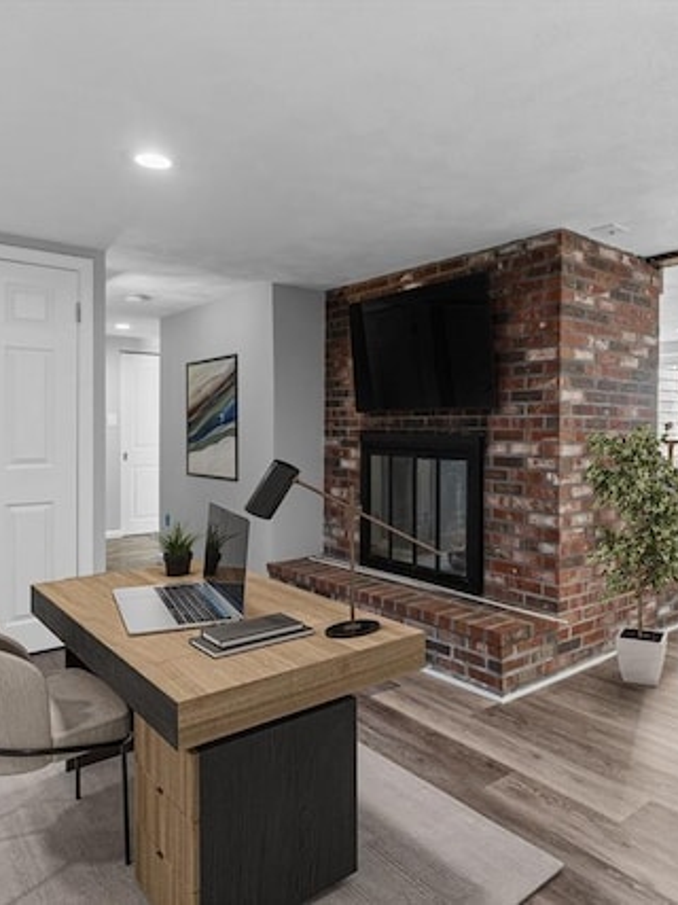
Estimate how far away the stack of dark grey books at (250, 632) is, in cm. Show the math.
Opposite edges: (190, 645), (305, 623)
Physical size ≈ 30.4 cm
Size in pixels = √((305 − 190)² + (645 − 623)²) = 117 px
Focal length ≈ 690 px
Depth = focal length × physical size ÷ size in pixels = 690 × 30.4 ÷ 117 = 179.3 cm
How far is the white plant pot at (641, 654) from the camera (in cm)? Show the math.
Opposite edges: (641, 630), (641, 686)
Physical size ≈ 27.4 cm
Size in pixels = 686 − 630 = 56 px
Depth = focal length × physical size ÷ size in pixels = 690 × 27.4 ÷ 56 = 337.6 cm
